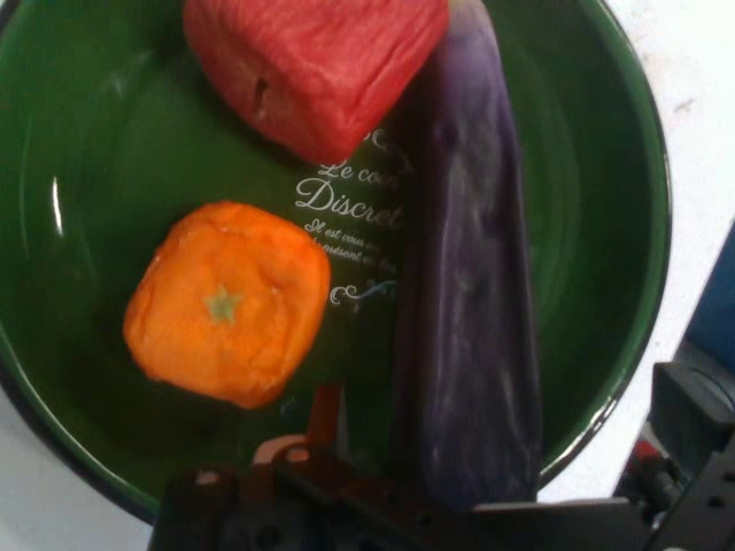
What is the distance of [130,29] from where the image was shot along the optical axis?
23.0 cm

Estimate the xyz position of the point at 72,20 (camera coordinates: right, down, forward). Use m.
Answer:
(-0.091, -0.078, 0.215)

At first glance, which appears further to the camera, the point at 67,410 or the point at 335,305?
the point at 335,305

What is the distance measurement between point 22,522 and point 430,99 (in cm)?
19.1

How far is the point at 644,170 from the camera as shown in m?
0.26

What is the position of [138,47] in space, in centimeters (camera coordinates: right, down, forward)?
(-7.6, -7.6, 23.3)

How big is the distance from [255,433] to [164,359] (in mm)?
61

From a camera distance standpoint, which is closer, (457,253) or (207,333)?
(207,333)

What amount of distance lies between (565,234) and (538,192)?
0.02m

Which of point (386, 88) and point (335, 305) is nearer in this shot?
point (386, 88)

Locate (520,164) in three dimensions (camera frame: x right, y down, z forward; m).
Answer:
(0.050, -0.036, 0.230)

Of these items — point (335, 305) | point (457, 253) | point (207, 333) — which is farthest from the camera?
point (335, 305)

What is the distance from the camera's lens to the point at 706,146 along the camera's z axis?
0.29 m

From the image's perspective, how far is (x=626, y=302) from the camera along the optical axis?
25.1cm

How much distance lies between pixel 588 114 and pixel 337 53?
0.12 meters

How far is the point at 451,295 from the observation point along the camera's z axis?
0.701 feet

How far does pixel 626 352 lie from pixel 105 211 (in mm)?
184

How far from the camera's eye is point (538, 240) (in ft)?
0.88

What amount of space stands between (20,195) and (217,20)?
8.0 centimetres

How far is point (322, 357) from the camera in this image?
246 mm

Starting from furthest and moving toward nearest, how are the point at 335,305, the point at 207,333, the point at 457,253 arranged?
the point at 335,305
the point at 457,253
the point at 207,333

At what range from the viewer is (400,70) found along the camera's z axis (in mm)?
212

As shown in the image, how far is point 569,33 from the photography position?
25.9 cm
